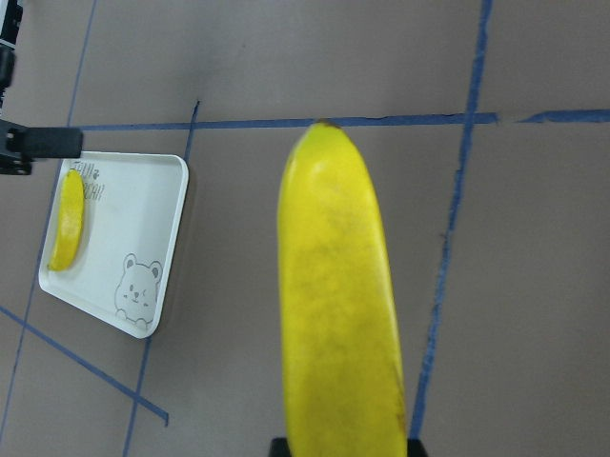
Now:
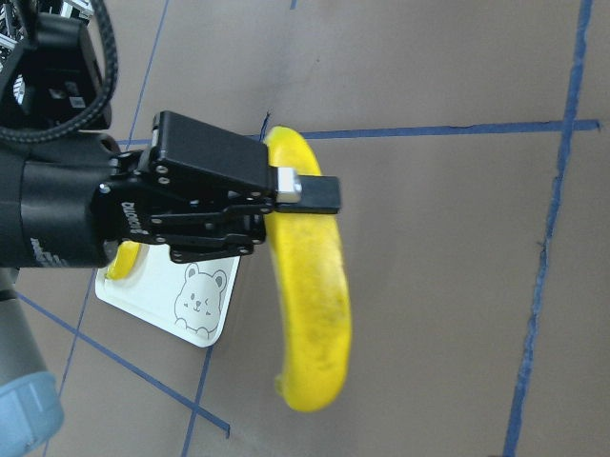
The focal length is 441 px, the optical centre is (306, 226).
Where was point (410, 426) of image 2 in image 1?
hidden
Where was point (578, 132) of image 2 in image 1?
[478, 125]
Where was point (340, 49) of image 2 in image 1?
[265, 35]
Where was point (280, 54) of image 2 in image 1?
[209, 38]
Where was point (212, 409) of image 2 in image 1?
[152, 399]
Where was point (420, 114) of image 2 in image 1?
[338, 105]
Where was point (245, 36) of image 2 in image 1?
[175, 18]
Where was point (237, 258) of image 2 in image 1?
[172, 249]
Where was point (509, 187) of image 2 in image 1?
[416, 179]
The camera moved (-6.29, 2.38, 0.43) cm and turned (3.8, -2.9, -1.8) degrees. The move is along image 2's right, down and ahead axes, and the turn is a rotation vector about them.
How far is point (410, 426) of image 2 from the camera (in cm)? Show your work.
Match in image 1: hidden, so can't triangulate
Depth ≈ 42.5 cm
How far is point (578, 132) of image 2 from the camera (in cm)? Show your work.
Match in image 1: (478, 125)
Lens distortion: small
Without the rotation = (478, 125) rotated by (-3.8, 2.9, 1.8) degrees = (505, 159)
Disparity in x = 505 − 578 = -73 px
Pixels from centre = 505 − 306 = 199 px
Depth = (focal length × move right − pixels from centre × move ahead) ÷ disparity = (441 × (-6.29) − 199 × 0.43) ÷ (-73) = (-2773.89 − 85.57) ÷ (-73) = -2859.46 ÷ (-73) = 39.2 cm
